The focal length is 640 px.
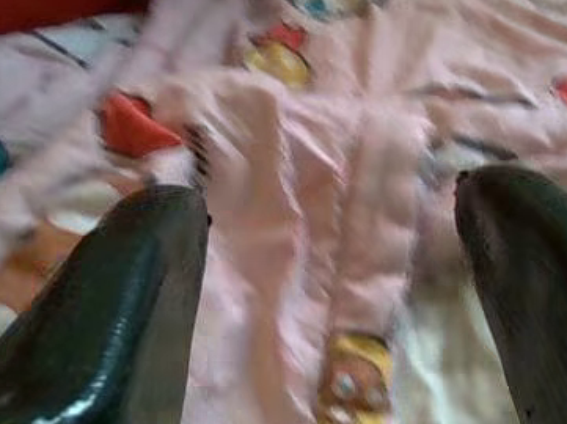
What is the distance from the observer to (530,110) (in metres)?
0.450

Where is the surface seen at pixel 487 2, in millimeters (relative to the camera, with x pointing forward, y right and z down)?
(618, 209, -215)

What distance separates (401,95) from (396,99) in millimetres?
38

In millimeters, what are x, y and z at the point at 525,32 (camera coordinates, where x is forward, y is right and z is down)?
(578, 232, -173)

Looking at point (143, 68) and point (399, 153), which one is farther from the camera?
point (143, 68)

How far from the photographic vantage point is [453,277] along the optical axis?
418 millimetres

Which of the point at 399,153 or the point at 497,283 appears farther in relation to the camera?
the point at 399,153

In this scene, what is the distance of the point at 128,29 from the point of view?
568mm

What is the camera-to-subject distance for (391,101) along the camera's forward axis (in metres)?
0.464

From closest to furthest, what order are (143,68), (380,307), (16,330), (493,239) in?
1. (16,330)
2. (493,239)
3. (380,307)
4. (143,68)

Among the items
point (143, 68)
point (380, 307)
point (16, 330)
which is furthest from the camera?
point (143, 68)

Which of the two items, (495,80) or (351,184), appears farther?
(495,80)

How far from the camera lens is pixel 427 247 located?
0.406 metres

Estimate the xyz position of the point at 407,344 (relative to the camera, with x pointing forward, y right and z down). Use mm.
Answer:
(389, 77, 82)

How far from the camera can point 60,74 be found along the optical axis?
1.588ft

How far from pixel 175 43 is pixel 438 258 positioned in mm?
296

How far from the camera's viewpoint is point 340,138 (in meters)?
0.409

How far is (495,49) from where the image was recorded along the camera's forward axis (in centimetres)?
56.4

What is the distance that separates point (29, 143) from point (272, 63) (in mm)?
217

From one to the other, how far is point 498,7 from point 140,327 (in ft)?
2.073

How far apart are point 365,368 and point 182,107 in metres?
0.205

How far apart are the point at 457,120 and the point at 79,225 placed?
0.267m

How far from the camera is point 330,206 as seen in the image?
395mm
